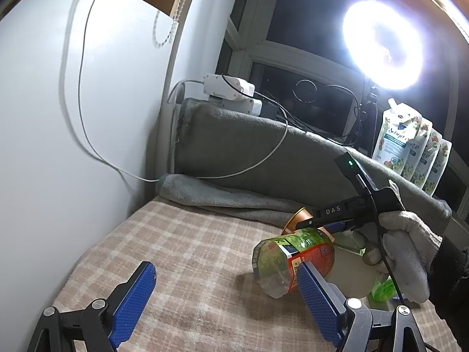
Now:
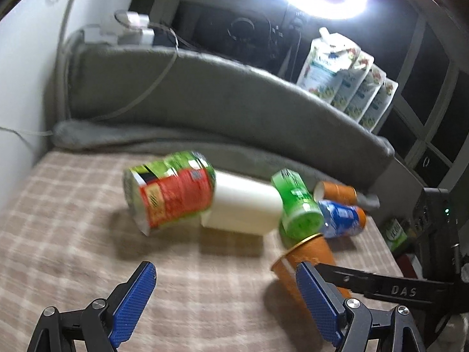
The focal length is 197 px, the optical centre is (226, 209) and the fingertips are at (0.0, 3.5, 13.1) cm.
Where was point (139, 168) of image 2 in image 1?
[281, 241]
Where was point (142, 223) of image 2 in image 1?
[266, 287]
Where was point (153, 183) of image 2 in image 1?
[297, 256]
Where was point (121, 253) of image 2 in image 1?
[251, 312]
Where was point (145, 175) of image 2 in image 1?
[287, 247]
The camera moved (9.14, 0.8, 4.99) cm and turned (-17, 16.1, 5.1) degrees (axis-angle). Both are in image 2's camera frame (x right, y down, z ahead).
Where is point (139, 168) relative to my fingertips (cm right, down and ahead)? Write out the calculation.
Same point in image 1: (281, 241)
Lens distortion: too large to triangulate
Depth ≈ 18.8 cm
Right of the camera ≈ -9.1 cm
Down from the camera ≈ -4.3 cm
From the fingertips = (right, down, depth) − fingertips = (-9.1, -4.3, 18.8) − (0.0, 3.5, 13.1) = (-9.1, -7.8, 5.7) cm
Between the fingers? no
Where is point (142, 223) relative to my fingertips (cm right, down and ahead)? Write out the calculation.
Same point in image 1: (266, 287)
Lens distortion: too large to triangulate
Depth ≈ 20.6 cm
Right of the camera ≈ -9.5 cm
Down from the camera ≈ 1.6 cm
From the fingertips = (right, down, depth) − fingertips = (-9.5, 1.6, 20.6) − (0.0, 3.5, 13.1) = (-9.5, -1.9, 7.5) cm
Between the fingers? no
